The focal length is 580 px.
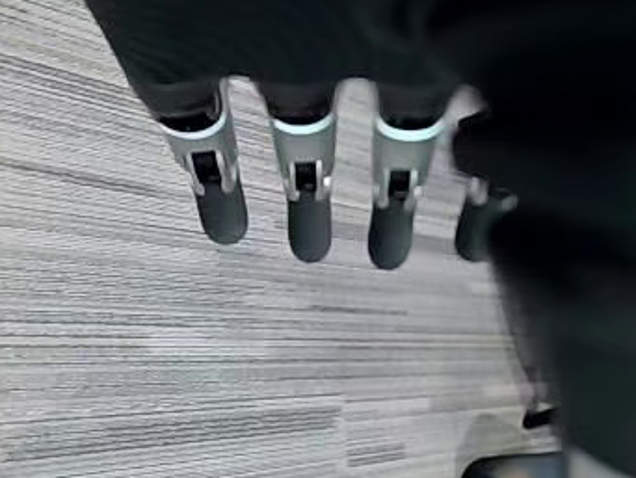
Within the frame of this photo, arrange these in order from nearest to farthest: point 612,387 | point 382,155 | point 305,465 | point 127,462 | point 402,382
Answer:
point 612,387, point 382,155, point 127,462, point 305,465, point 402,382

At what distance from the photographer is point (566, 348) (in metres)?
0.06

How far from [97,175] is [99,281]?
0.12 m

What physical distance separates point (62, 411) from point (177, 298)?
0.17 meters

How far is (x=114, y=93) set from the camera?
721 millimetres

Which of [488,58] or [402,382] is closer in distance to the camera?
[488,58]

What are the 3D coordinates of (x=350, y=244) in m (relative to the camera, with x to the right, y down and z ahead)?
(0.047, 0.009, 0.836)

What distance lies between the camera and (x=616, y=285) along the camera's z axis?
59 mm

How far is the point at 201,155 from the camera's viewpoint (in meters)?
0.16

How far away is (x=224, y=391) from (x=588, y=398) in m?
0.66

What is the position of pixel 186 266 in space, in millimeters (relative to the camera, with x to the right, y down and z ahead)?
(-149, 35, 704)

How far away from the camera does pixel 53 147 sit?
2.218 ft

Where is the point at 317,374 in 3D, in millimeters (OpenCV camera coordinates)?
(-2, 177, 749)

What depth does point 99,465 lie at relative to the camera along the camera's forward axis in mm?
596

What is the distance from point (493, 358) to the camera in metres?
0.93

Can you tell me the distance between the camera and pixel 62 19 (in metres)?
0.72

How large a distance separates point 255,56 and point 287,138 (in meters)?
0.06

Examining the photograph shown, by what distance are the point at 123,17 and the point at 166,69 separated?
0.040 feet

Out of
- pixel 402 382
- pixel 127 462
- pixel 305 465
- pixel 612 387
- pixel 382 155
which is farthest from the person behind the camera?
pixel 402 382

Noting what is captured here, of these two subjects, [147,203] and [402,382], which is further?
[402,382]

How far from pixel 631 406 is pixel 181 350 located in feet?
2.13

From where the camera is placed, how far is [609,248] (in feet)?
0.19
